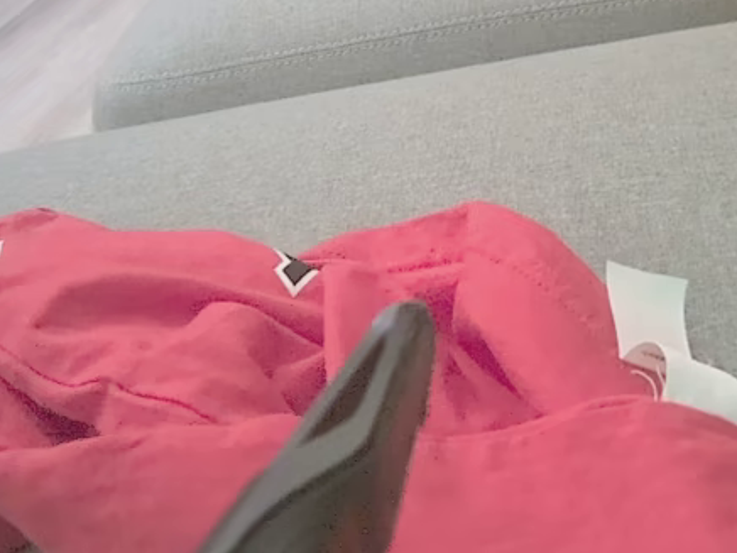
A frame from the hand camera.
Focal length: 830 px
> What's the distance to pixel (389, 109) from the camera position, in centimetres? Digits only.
42.9
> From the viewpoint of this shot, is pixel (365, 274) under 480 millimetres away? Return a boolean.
true
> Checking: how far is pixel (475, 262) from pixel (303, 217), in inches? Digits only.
5.4
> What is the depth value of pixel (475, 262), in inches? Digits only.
8.9
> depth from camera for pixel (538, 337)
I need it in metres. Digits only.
0.202
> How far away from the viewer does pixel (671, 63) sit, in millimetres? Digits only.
380
